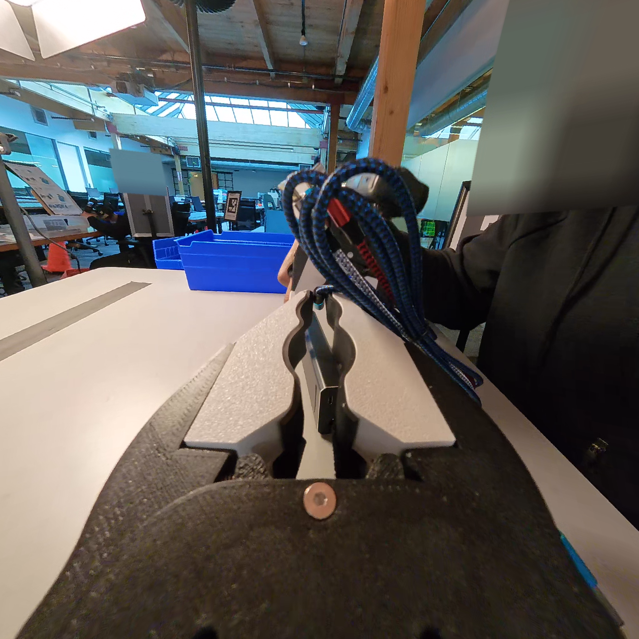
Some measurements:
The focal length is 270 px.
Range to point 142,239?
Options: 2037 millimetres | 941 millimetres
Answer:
2037 millimetres
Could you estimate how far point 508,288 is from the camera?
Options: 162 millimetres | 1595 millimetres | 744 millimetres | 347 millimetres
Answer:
347 millimetres
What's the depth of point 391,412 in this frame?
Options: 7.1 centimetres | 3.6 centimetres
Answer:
7.1 centimetres
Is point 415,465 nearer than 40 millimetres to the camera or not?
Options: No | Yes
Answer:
No
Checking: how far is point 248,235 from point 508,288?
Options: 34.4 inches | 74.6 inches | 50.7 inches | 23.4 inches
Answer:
23.4 inches
